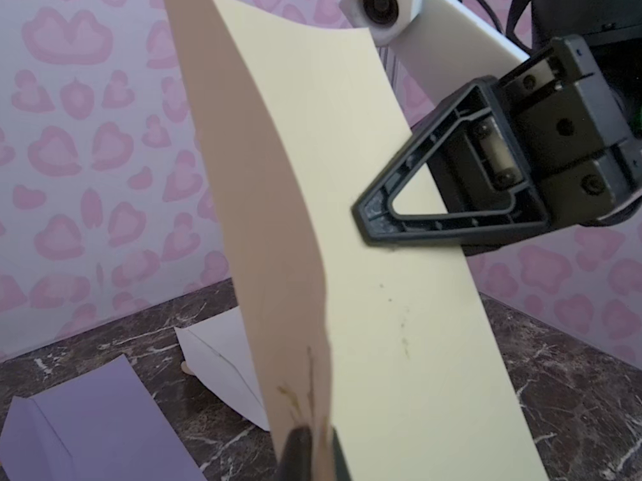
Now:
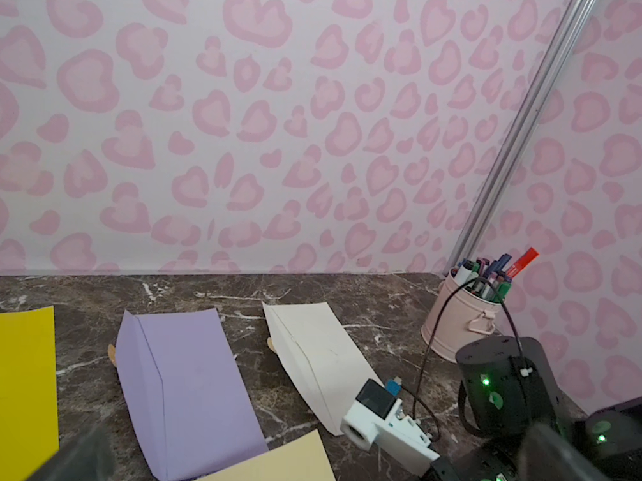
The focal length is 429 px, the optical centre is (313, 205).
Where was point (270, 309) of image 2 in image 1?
[185, 332]
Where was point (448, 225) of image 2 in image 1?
hidden
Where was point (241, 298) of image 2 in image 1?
[152, 332]
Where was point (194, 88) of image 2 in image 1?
[21, 133]
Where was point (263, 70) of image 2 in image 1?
[96, 90]
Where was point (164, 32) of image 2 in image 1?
out of view
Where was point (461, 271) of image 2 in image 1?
hidden
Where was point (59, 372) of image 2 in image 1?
out of view
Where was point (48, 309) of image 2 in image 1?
out of view
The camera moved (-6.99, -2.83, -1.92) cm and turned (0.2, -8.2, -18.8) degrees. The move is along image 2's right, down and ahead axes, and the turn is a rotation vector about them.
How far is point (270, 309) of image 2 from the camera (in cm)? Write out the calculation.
In image 1: (185, 332)
Lens distortion: small, but non-square pixels can throw off triangulation
Depth ≈ 63.4 cm
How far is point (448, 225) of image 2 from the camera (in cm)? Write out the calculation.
In image 1: hidden, so can't triangulate
Depth ≈ 95.1 cm
